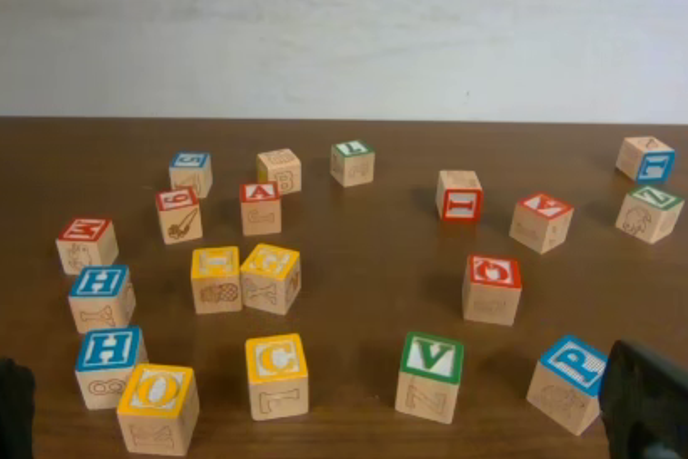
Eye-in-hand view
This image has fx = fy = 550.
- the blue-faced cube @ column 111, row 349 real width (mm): 30
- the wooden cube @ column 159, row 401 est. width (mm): 40
